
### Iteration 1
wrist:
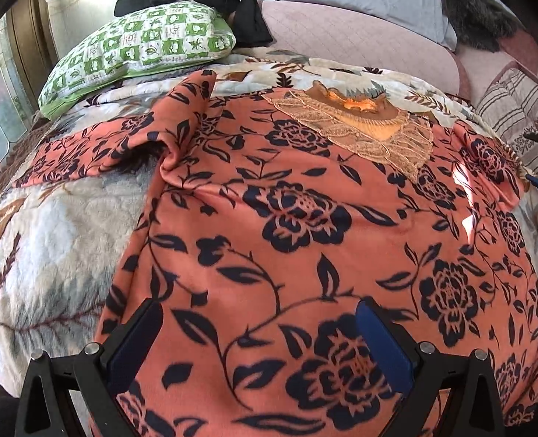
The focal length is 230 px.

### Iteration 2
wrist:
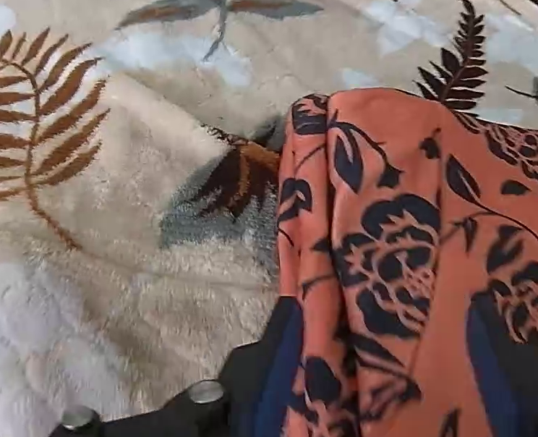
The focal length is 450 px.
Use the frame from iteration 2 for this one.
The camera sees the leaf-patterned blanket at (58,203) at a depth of 19.4 cm.
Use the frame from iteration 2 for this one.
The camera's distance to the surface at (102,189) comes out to 20.8 cm.
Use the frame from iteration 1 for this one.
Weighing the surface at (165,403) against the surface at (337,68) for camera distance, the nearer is the surface at (165,403).
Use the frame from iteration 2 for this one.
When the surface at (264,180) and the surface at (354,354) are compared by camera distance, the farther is the surface at (264,180).
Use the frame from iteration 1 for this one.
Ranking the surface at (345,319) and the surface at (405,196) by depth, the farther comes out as the surface at (405,196).
